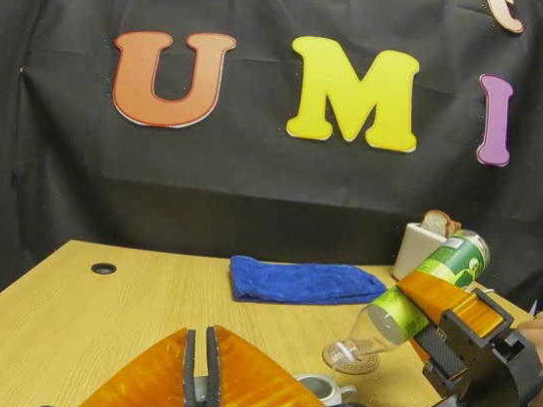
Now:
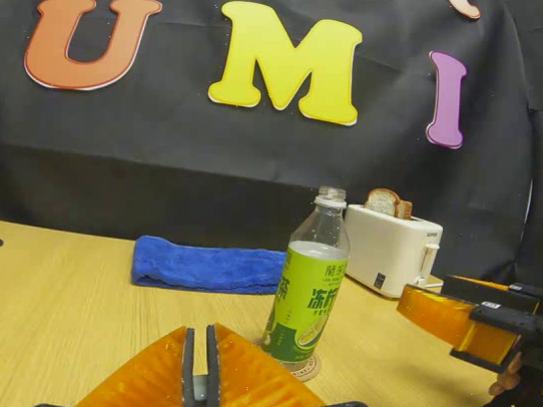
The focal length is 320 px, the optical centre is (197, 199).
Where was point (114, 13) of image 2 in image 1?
[192, 50]
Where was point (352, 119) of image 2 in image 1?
[411, 146]
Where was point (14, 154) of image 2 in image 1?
[114, 186]
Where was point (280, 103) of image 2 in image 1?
[349, 135]
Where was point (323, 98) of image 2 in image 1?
[386, 128]
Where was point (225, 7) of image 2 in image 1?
[295, 43]
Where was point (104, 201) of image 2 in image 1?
[200, 226]
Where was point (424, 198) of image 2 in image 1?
[475, 212]
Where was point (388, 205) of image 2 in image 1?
[440, 225]
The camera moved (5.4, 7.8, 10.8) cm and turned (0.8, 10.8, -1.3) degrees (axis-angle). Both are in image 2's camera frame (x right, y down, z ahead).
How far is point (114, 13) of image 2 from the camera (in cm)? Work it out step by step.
Same point in image 1: (192, 50)
Lens distortion: too large to triangulate
Estimated depth ≈ 63.2 cm
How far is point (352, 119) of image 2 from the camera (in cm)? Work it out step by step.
Same point in image 1: (411, 146)
Lens distortion: too large to triangulate
Estimated depth ≈ 64.4 cm
